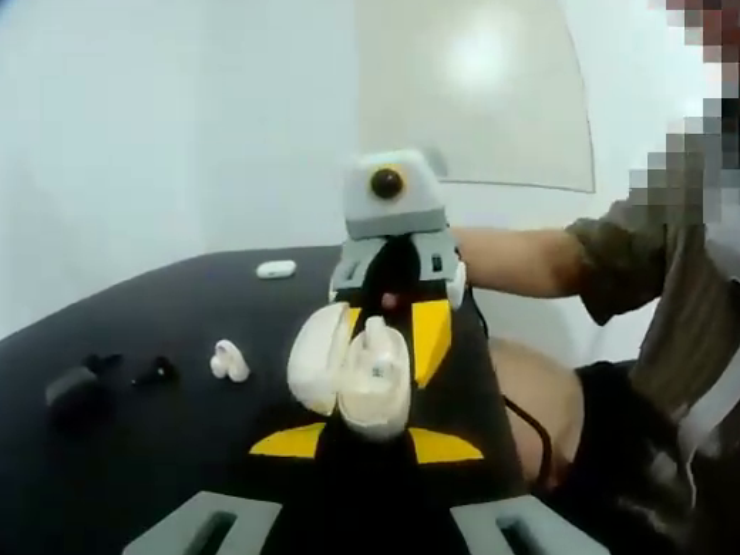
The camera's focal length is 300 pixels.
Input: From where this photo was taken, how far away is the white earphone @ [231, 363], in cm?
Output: It's roughly 16.5 cm from the lens.
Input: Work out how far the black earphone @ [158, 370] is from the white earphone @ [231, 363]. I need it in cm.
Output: Just about 5.8 cm.
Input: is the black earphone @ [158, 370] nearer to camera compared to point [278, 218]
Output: Yep.
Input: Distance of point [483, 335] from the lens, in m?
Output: Its depth is about 0.218 m.
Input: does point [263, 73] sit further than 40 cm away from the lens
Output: Yep.
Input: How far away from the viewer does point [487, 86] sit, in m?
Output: About 0.578 m.
